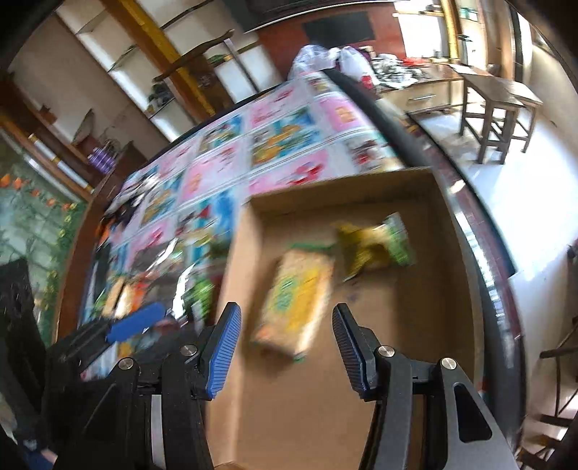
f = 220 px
depth reading for the spot at pixel x=335, y=238 (cm) = 19.2
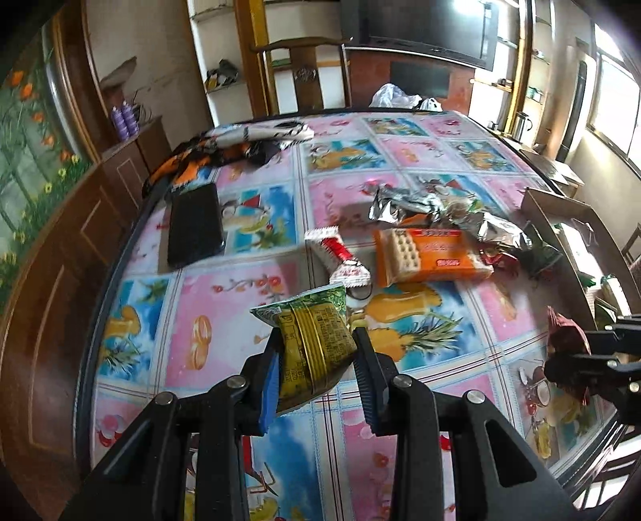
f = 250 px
depth reading for the spot at pixel x=320, y=115 (cm) = 54.9
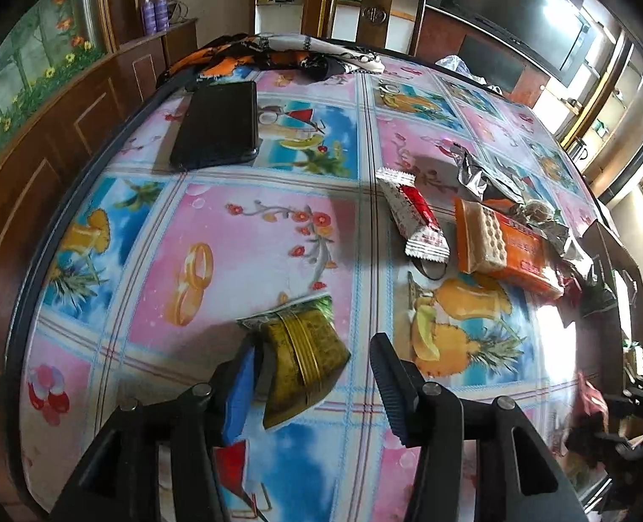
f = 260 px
depth reading for the spot at pixel x=332, y=169 (cm) = 19.9
